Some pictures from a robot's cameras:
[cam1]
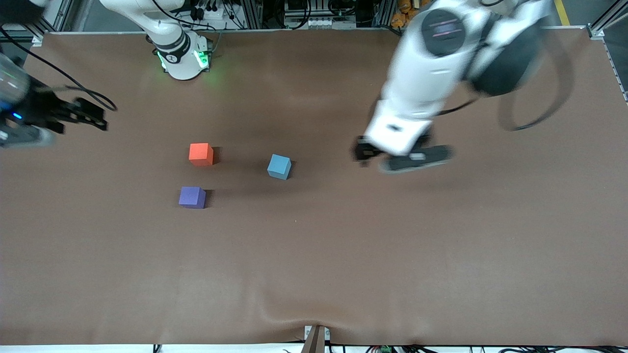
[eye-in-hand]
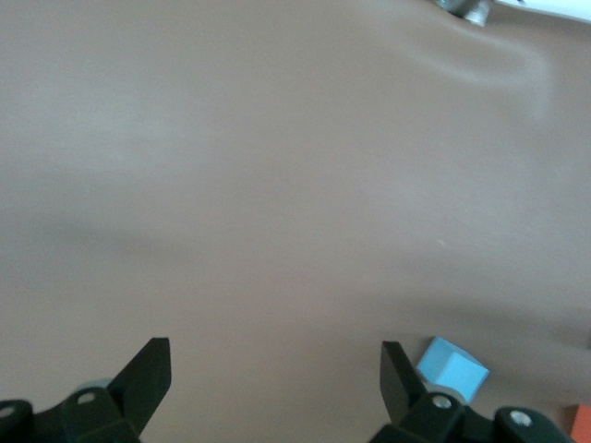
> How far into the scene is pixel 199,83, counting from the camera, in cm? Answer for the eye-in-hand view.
51.1cm
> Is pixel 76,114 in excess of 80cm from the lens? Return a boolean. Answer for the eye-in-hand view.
False
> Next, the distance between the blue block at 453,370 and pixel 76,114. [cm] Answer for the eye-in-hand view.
65.6cm
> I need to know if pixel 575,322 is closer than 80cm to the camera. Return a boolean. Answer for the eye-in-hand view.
True
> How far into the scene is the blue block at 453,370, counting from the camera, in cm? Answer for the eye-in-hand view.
51.2cm
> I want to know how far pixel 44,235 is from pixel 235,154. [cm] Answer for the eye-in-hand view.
30.5cm
